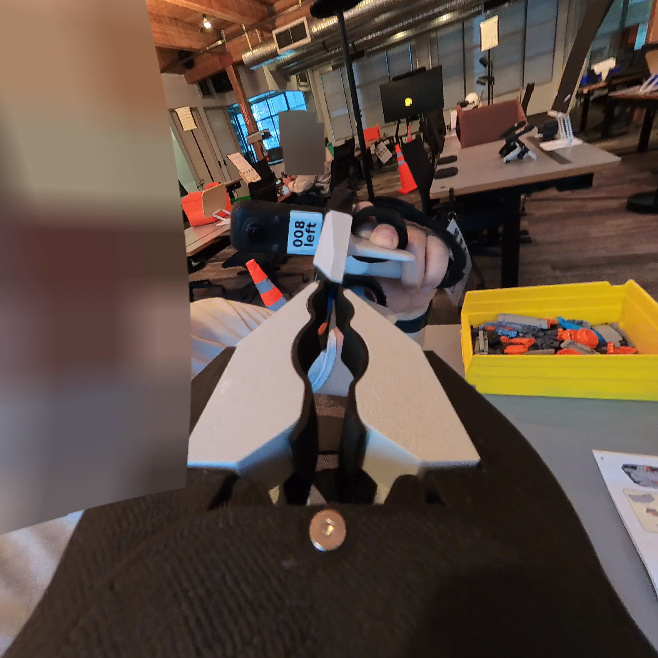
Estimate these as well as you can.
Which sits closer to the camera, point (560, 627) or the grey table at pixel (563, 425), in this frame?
point (560, 627)
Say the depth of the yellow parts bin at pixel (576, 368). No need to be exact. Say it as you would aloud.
forty-seven centimetres
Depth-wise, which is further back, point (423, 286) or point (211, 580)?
point (423, 286)
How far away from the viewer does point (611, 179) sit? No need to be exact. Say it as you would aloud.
three hundred seventeen centimetres
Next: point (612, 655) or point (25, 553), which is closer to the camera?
point (612, 655)
